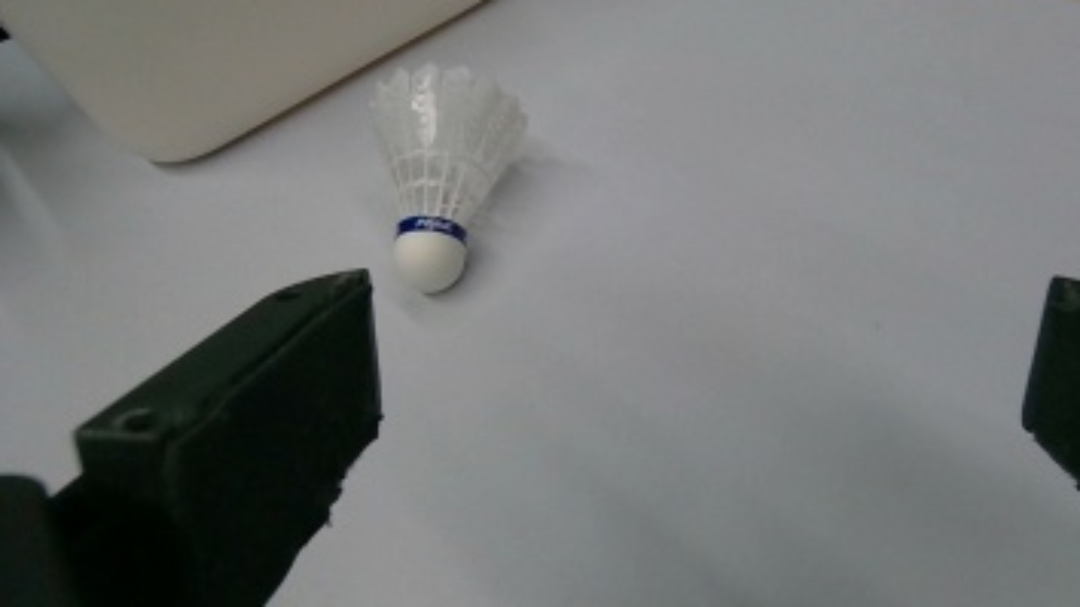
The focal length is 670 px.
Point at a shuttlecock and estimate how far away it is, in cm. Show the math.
Pixel: (446, 120)
Opposite edges: (396, 233), (468, 71)
Size in the image = sqrt((468 - 396)**2 + (233 - 71)**2) = 177 px
Real size ~ 6.6 cm
Depth = focal length * real size / size in the image = 670 * 6.6 / 177 = 25.0 cm
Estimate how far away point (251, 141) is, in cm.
34.0
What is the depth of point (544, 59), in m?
0.358
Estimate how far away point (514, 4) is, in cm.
40.8
